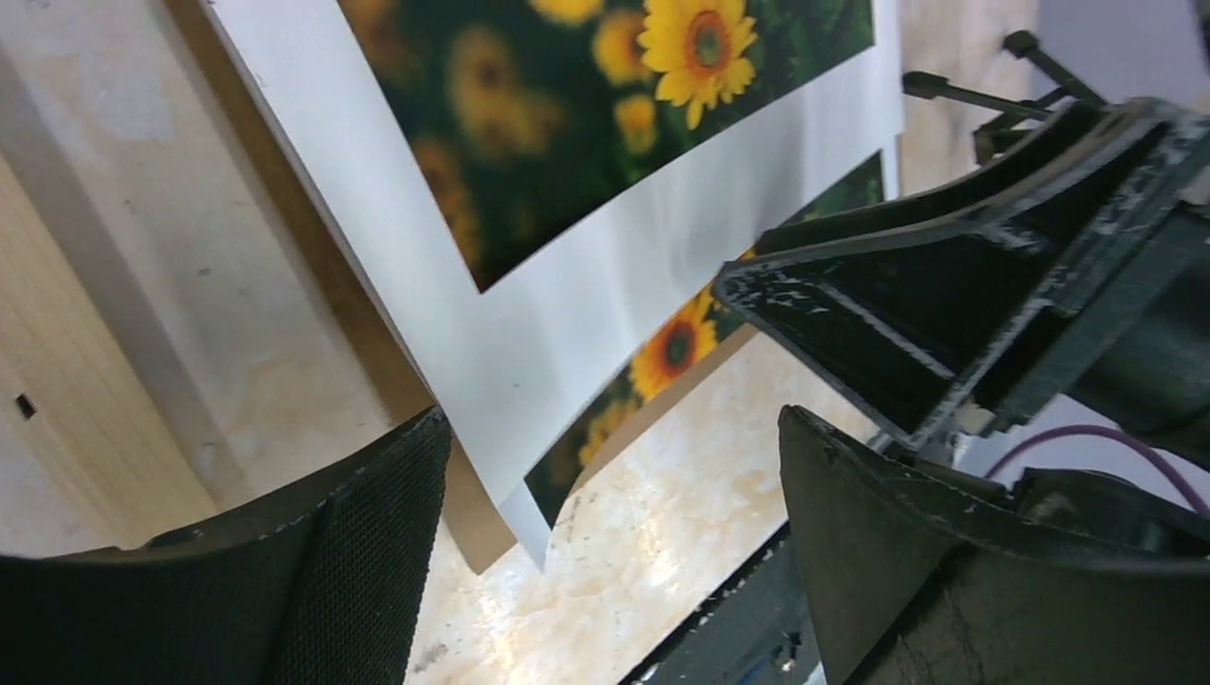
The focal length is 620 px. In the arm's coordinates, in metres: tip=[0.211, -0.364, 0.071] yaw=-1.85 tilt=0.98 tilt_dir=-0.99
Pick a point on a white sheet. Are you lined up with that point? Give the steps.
White sheet: pixel (518, 348)
Where the gripper would land if lowered straight down: (497, 383)
Gap right in the picture ≈ 0.008 m
Gap up in the picture ≈ 0.009 m
Picture right, in the arm's axes = (cos(yaw), sin(yaw)) = (cos(-1.85), sin(-1.85)) = (-0.276, -0.961)
Picture up, in the arm's axes = (-sin(yaw), cos(yaw)) = (0.961, -0.276)
Move = gap right × picture right + gap up × picture up = 0.008 × (-0.276, -0.961) + 0.009 × (0.961, -0.276) = (0.006, -0.010) m
Goal = tip + move = (0.211, -0.364) + (0.006, -0.010) = (0.217, -0.374) m
Length of the move = √(0.006² + (-0.010)²) = 0.012 m
Lined up (within 0.02 m)? 0.012 < 0.02, so yes
